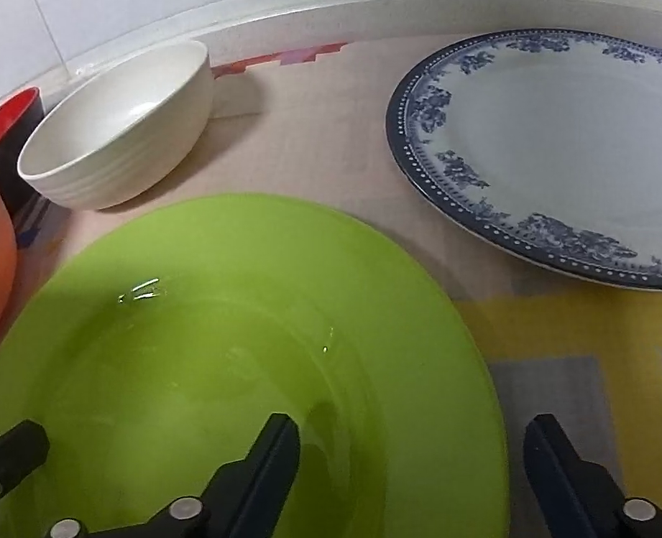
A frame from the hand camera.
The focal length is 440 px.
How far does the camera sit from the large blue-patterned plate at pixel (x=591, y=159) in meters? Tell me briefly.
Somewhere near 0.18 meters.
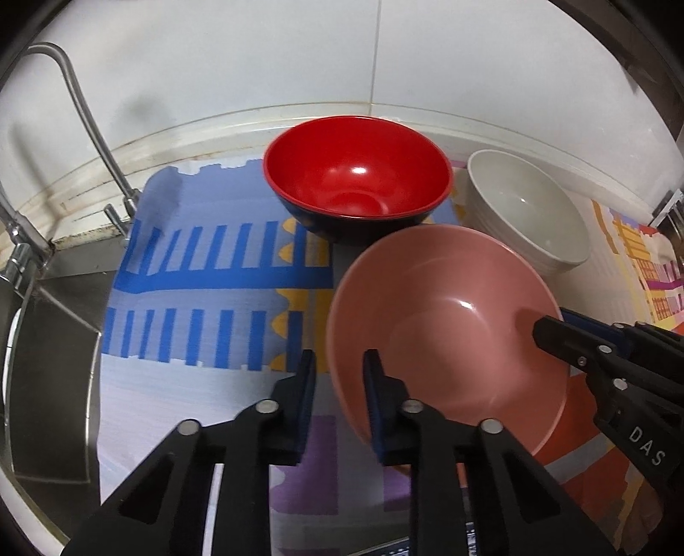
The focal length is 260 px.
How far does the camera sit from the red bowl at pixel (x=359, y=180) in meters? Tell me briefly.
Somewhere near 0.19 meters.
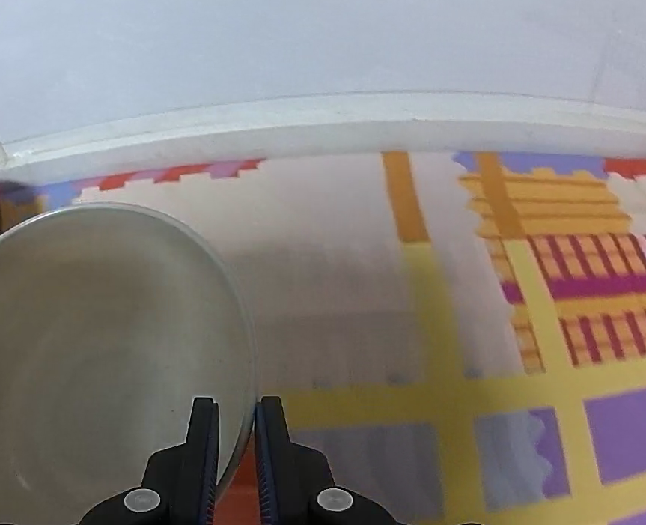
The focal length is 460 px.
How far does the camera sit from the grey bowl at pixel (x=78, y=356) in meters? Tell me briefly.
Somewhere near 0.15 meters.
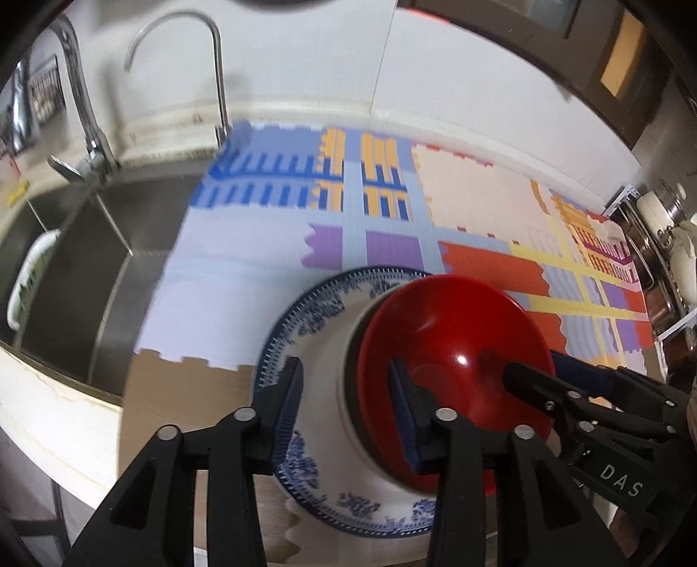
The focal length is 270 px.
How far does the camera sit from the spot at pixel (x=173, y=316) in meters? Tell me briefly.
Somewhere near 0.21 meters.
